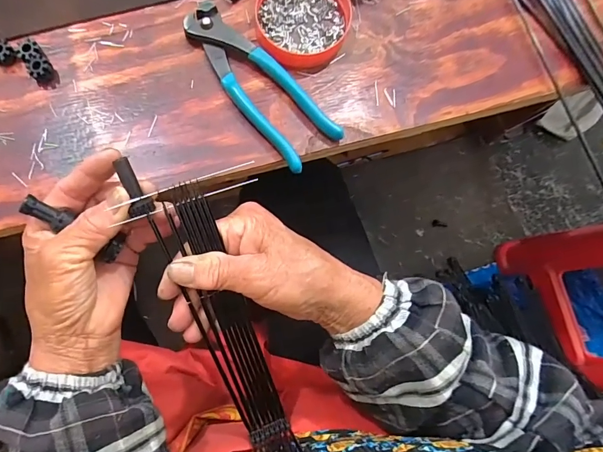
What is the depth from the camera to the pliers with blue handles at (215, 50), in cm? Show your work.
Edges: (204, 1), (334, 140)
Physical size parallel to the image plane ≈ 15.9 cm
Size in pixels = √((334 − 204)² + (140 − 1)²) = 190 px
Focal length ≈ 380 px
Distance = focal length × physical size ÷ size in pixels = 380 × 15.9 ÷ 190 = 31.8 cm
